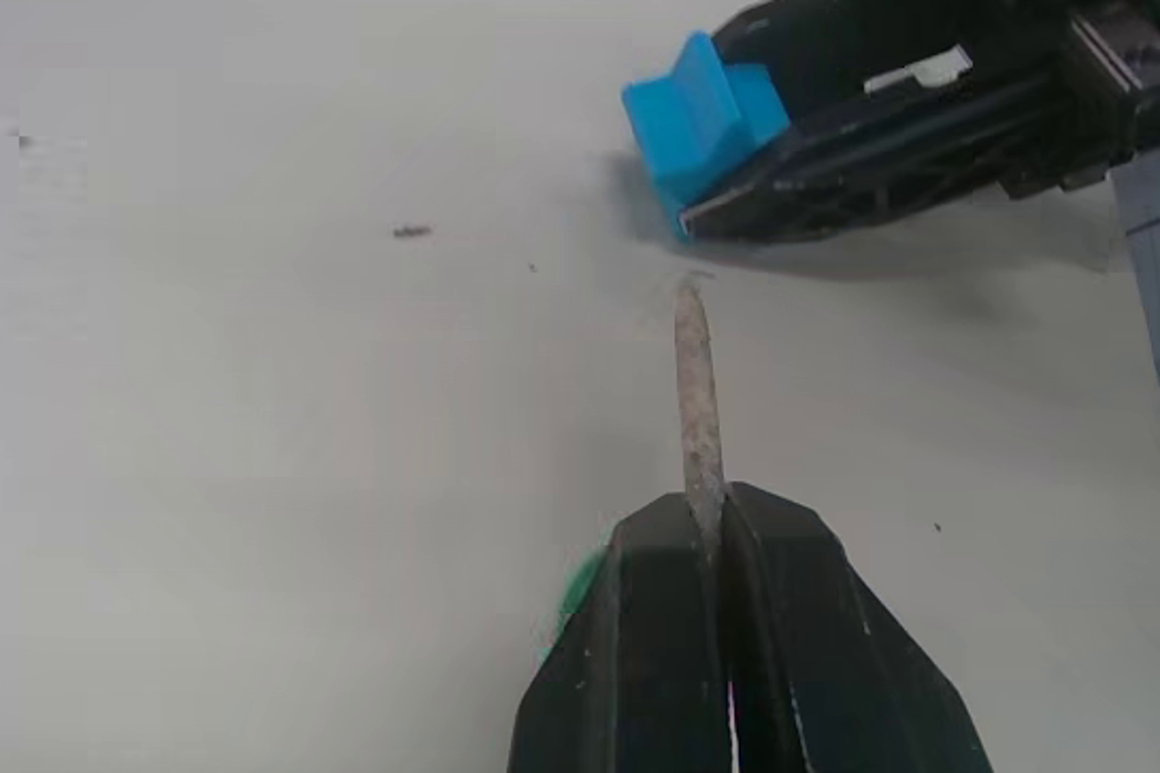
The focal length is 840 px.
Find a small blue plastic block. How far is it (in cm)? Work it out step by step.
Pixel: (701, 118)
Endpoints: (648, 168), (746, 65)
Size in pixels = sqrt((746 - 648)^2 + (168 - 65)^2) = 142 px
True size ≈ 2.9 cm
Depth = focal length * true size / size in pixels = 840 * 2.9 / 142 = 17.2 cm
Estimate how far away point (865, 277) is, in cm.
18.5
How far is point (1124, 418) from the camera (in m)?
0.176
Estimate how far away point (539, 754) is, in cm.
6.2
